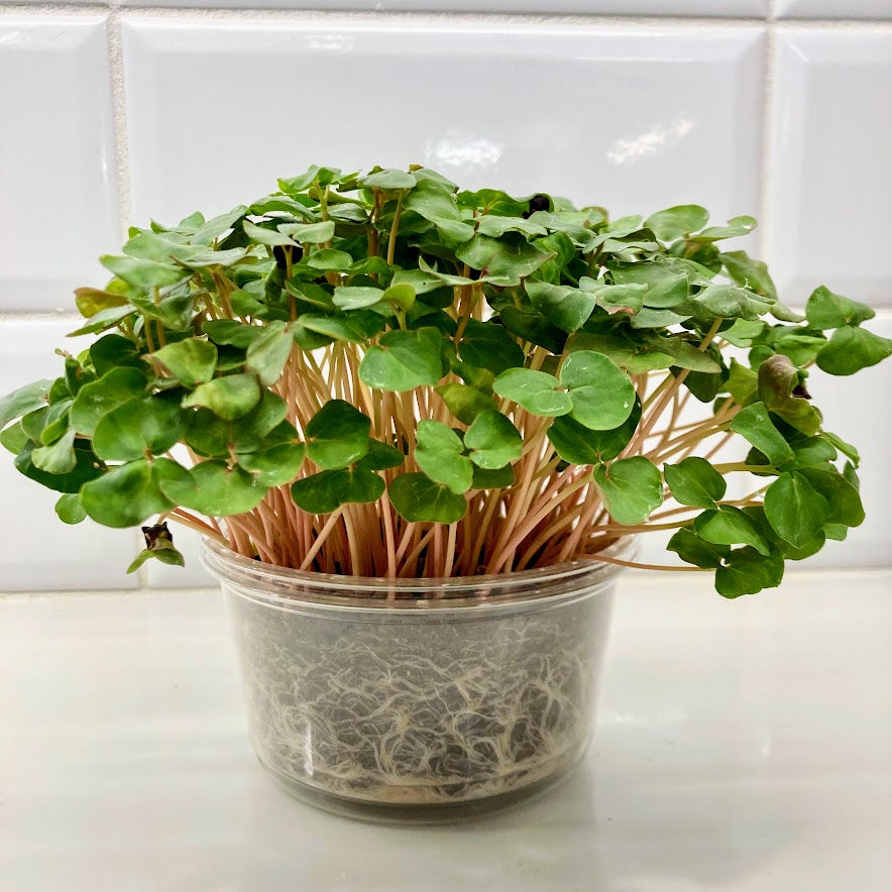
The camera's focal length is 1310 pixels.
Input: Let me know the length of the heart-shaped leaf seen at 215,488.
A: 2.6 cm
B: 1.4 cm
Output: A
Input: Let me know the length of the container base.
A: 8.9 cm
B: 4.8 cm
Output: A
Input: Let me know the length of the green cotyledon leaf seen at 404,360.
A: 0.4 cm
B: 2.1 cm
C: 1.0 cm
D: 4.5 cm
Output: B
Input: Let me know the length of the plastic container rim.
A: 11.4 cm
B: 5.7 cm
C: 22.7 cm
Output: A
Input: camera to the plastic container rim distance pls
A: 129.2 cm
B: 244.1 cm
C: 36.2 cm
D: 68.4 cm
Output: C
